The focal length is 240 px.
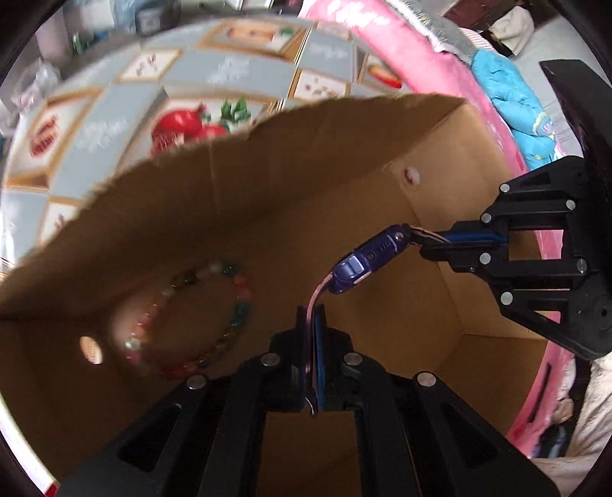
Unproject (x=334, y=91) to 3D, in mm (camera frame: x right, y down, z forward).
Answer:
(31, -186, 214)

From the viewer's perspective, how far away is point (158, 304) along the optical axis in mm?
133

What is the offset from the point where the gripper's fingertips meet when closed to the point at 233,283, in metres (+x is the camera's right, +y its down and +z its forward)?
(-0.049, -0.018, 0.021)

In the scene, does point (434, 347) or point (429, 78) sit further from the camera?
point (429, 78)

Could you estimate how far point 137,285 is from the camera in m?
0.13

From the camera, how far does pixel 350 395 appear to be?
0.240ft

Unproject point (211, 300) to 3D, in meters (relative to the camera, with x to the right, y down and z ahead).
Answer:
(-0.063, 0.028, 0.146)

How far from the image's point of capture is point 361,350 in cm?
17.5

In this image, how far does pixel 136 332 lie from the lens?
0.409 feet

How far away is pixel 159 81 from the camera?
0.509 feet

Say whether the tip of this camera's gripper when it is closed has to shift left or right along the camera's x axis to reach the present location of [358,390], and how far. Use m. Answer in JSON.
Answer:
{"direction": "right", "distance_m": 0.019}

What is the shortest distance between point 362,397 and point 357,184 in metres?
0.17

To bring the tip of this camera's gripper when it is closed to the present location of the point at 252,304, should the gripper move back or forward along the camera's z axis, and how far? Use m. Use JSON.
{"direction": "forward", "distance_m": 0.024}

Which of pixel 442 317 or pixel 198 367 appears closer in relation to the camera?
pixel 198 367

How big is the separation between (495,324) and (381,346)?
0.13m

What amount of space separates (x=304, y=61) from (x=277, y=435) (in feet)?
1.26

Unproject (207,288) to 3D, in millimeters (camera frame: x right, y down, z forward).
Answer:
(-65, 20, 146)

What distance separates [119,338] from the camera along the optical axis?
4.68 inches

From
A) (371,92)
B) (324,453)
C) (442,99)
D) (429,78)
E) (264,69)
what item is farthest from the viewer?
(429,78)

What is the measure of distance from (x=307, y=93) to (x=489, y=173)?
0.620ft

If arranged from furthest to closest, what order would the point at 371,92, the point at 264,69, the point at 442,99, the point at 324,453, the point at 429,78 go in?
the point at 429,78, the point at 371,92, the point at 264,69, the point at 324,453, the point at 442,99

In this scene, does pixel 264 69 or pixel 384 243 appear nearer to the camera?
pixel 384 243

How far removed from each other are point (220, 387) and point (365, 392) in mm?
53

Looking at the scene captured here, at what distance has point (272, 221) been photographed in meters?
0.17

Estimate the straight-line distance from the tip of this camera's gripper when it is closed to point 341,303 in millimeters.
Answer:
52

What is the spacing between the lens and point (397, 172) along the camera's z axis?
20.4cm

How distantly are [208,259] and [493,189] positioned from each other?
212mm
